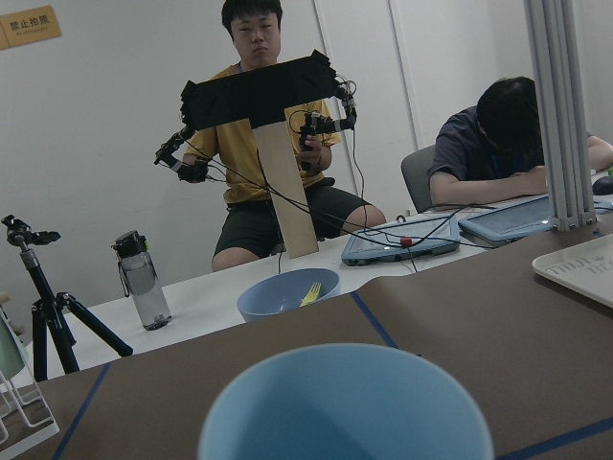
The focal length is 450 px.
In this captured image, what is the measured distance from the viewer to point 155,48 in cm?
226.0

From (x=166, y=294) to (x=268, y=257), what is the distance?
1.055 feet

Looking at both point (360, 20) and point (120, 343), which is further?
point (360, 20)

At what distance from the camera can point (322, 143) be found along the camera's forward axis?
157.9 centimetres

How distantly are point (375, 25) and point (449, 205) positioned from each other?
1.531 metres

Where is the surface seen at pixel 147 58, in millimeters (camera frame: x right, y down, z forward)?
(-808, -882, 2261)

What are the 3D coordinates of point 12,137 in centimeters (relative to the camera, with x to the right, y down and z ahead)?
(-145.8, -47.1, 219.9)

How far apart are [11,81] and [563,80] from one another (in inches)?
94.20

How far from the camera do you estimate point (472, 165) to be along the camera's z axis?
57.65 inches

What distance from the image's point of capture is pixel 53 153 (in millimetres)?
2255

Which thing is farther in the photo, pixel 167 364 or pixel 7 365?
pixel 167 364

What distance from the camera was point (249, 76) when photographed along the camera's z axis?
118.0 centimetres

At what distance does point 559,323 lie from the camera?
504 mm

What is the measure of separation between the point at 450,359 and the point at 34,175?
2.385 metres

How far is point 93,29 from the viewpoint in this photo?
217.9 cm

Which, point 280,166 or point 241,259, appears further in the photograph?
point 241,259

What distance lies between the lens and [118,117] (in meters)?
2.288

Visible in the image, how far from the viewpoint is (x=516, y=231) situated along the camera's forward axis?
3.273 ft

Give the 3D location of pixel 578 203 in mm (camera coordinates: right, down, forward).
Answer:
(446, -47, 730)

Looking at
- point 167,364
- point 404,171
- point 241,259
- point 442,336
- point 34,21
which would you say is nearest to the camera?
point 442,336

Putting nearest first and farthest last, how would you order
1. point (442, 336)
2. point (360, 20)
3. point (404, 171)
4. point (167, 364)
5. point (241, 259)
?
point (442, 336) < point (167, 364) < point (241, 259) < point (404, 171) < point (360, 20)

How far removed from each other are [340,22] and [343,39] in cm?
9.0

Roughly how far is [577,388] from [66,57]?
2.487 metres
